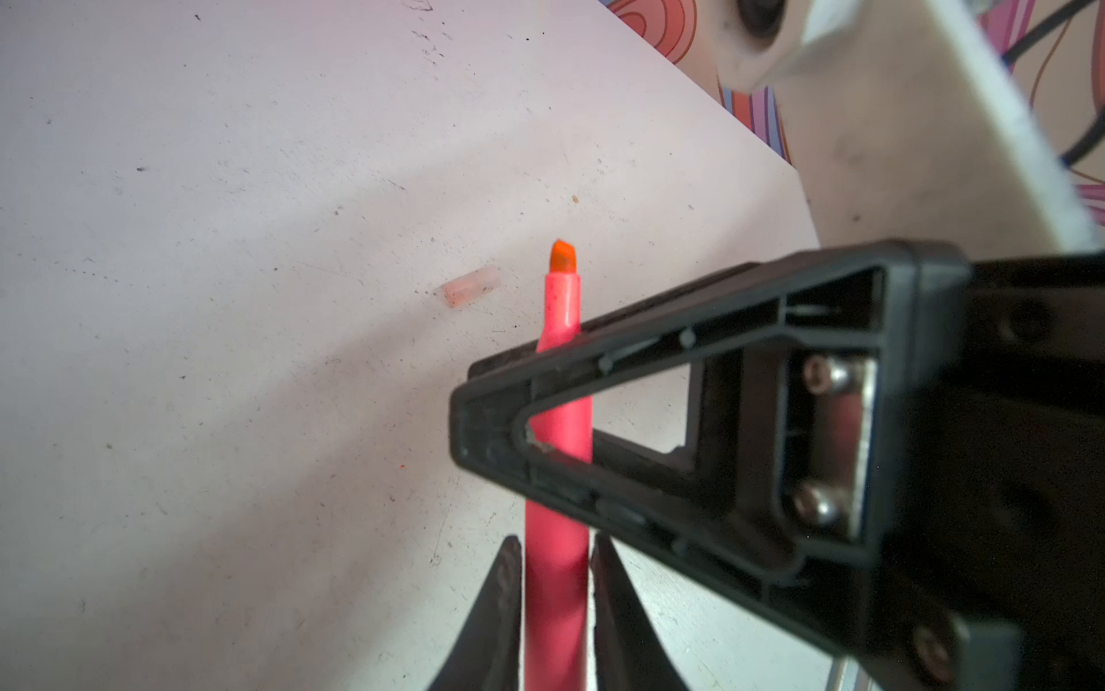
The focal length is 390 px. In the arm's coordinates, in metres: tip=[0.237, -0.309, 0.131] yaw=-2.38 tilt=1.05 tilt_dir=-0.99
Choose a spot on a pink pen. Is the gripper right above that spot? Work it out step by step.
Pink pen: at (558, 538)
Where the gripper would land: (553, 562)
Error right in the image ≈ -0.002 m
Error up in the image ≈ 0.003 m
Image right, in the arm's axes = (cos(yaw), sin(yaw)) = (cos(-2.38), sin(-2.38)) = (-0.724, -0.690)
Image up, in the arm's axes = (-sin(yaw), cos(yaw)) = (0.690, -0.724)
Move = error right * image right + error up * image up = -0.002 * (-0.724, -0.690) + 0.003 * (0.690, -0.724) = (0.004, -0.001) m
Goal = tip + move = (0.237, -0.309) + (0.004, -0.001) = (0.241, -0.310) m
Length of the move = sqrt(0.004^2 + (-0.001)^2) = 0.004 m
Lined up (within 0.02 m)? 0.004 < 0.02, so yes
